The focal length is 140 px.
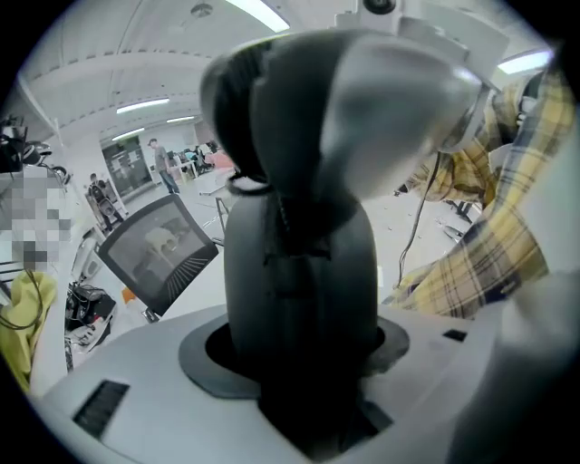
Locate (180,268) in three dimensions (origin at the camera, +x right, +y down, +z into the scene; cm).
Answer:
(-58.0, 19.3, 58.3)

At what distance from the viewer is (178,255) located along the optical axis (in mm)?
587

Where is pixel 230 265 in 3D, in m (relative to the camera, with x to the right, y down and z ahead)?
(-0.029, 0.016, 0.059)

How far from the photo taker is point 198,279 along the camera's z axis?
0.438 metres

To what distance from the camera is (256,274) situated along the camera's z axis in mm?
55

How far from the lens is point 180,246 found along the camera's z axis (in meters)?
0.599

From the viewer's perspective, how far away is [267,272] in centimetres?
5.5

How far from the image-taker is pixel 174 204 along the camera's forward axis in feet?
1.922

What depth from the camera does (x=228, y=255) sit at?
6.0cm

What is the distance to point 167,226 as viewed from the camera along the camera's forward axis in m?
0.550

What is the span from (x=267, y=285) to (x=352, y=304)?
36 mm

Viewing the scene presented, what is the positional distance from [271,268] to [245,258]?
1.3cm

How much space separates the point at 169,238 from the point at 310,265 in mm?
803

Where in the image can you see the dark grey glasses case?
[298, 271]

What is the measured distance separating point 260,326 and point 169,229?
2.606 ft
